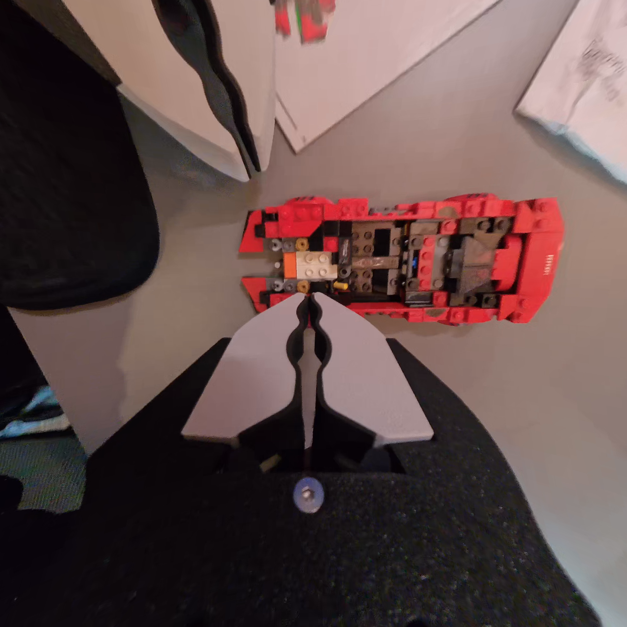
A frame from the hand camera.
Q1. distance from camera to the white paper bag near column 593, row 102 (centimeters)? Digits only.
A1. 13.6

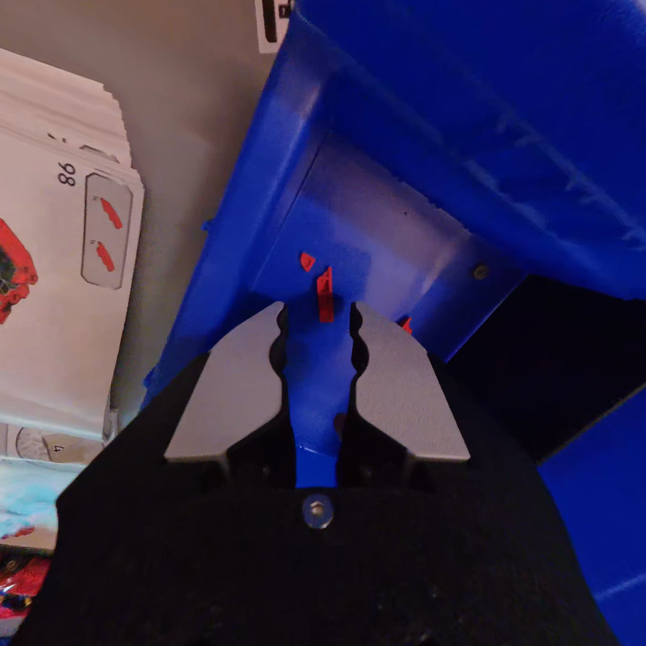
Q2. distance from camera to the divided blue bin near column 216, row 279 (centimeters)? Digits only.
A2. 9.7

